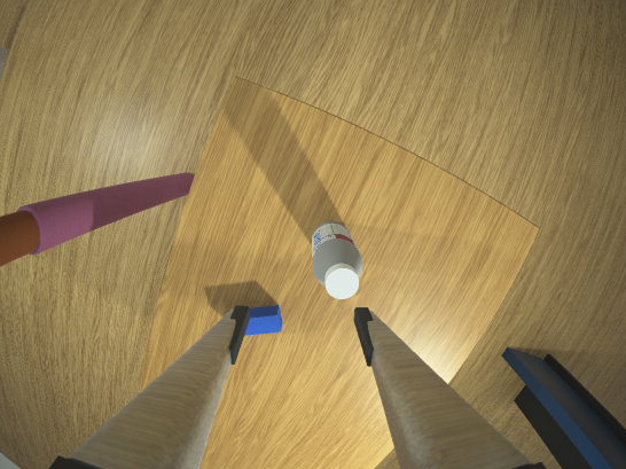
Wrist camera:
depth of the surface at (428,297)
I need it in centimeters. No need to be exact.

About 45 cm.

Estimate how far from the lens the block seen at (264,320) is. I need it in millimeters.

About 420 mm.

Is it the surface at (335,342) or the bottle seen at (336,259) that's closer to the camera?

The bottle seen at (336,259).

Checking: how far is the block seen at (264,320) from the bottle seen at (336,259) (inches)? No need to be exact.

About 7 in.

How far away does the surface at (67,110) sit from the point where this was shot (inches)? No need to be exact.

About 43 in.

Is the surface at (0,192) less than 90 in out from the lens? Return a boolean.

True

